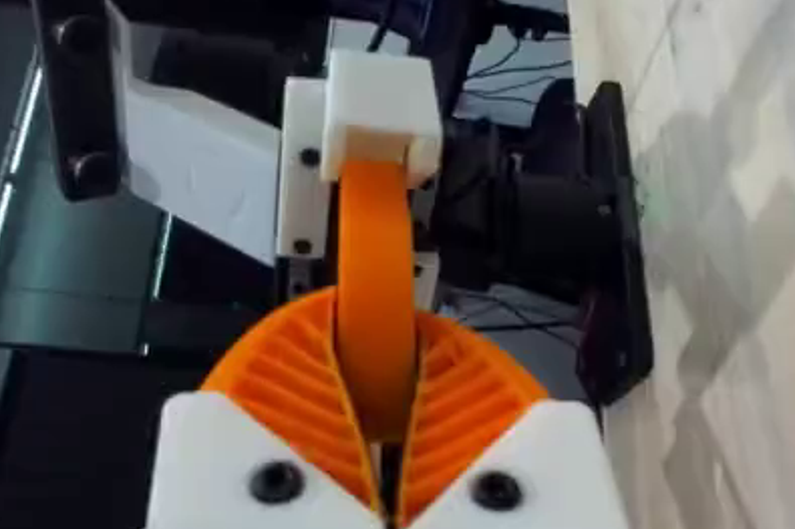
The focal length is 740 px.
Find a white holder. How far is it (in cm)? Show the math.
Pixel: (375, 111)
Endpoints: (325, 113), (439, 121)
Size in the image = sqrt((439 - 325)^2 + (121 - 113)^2) = 114 px
Actual size ≈ 3.3 cm
Depth = focal length * actual size / size in the image = 740 * 3.3 / 114 = 21.4 cm
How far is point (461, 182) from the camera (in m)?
0.33
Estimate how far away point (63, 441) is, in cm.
176.9
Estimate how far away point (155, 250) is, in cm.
317.0
